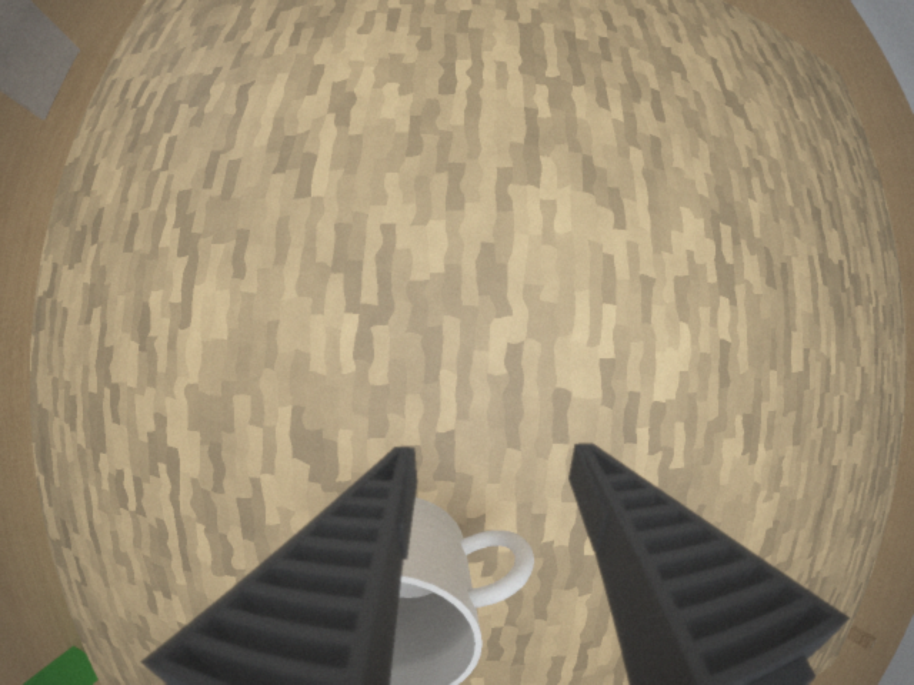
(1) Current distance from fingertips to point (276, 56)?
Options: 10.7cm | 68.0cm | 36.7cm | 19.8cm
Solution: 36.7cm
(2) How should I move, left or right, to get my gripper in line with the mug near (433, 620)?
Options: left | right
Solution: left
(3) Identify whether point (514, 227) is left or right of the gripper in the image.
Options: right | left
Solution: right
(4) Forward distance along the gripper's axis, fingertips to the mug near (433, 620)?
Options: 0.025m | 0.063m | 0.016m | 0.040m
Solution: 0.040m
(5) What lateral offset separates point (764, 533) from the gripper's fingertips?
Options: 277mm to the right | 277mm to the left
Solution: 277mm to the right
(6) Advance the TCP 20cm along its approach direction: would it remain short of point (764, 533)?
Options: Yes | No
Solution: No
